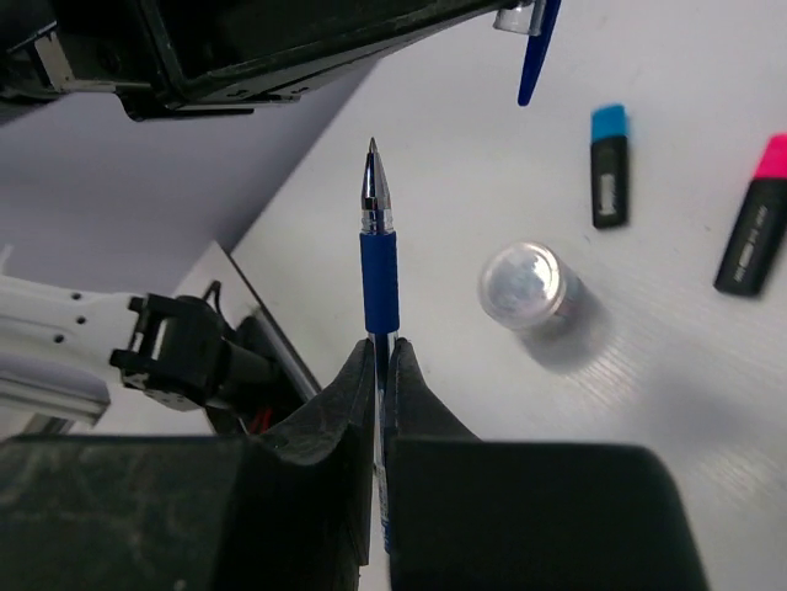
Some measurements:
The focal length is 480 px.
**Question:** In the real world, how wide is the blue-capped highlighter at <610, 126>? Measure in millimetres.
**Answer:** The blue-capped highlighter at <610, 126>: about 25mm.

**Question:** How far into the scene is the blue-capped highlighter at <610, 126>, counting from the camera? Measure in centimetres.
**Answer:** Approximately 36.8cm.

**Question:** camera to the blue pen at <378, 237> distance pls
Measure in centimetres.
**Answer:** 12.9cm.

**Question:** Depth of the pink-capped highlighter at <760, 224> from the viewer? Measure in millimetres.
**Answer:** Roughly 280mm from the viewpoint.

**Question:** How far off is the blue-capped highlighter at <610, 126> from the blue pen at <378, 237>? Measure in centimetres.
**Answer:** Roughly 31.2cm.

